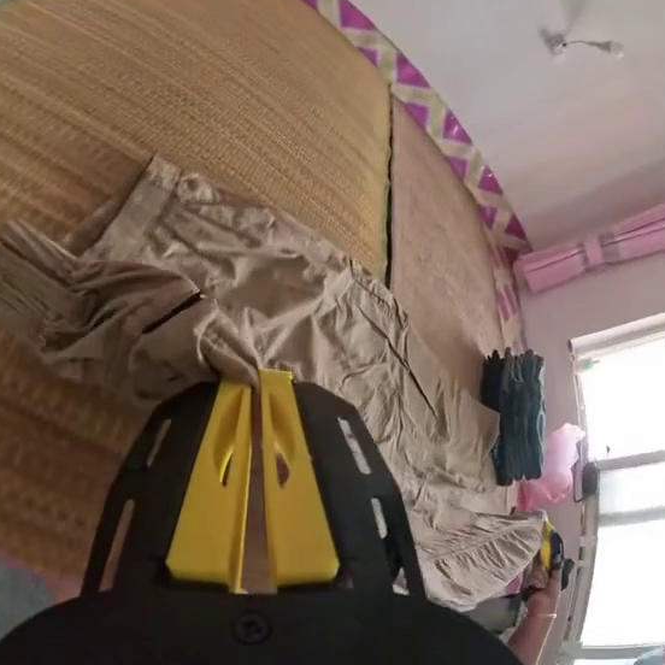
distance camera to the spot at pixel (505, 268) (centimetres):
269.4
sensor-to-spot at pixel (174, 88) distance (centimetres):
56.1
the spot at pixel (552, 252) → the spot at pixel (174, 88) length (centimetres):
295.7
